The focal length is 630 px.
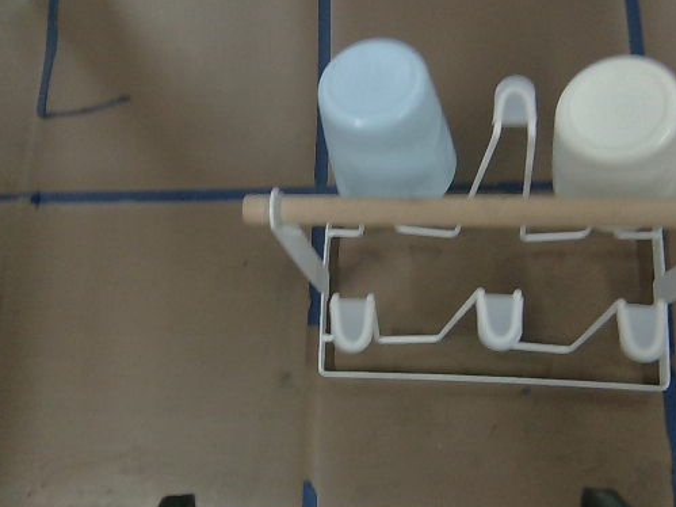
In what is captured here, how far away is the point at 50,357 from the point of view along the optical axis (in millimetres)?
478

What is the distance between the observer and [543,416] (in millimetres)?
416

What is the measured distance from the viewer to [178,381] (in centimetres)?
45.8

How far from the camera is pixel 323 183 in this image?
0.483 m

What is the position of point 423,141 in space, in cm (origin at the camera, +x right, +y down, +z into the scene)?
(4.5, -5.9, 33.4)

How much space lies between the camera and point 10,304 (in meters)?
0.493

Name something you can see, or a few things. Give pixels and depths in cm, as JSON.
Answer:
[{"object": "white cup", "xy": [621, 122], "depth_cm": 30.7}]

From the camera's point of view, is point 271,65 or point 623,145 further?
point 271,65

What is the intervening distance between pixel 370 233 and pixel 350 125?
0.507 feet

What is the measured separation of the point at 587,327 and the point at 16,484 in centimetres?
42.4

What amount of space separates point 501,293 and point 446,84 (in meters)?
0.168

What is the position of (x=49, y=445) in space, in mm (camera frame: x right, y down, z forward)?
(-213, 142, 460)

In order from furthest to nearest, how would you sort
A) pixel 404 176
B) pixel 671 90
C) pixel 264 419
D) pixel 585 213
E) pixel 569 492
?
pixel 264 419, pixel 569 492, pixel 404 176, pixel 671 90, pixel 585 213

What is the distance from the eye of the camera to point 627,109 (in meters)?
0.307

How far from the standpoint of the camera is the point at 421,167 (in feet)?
1.139

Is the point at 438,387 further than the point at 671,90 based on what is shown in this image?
Yes

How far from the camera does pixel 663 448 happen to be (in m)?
0.401

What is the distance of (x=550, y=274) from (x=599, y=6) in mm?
215
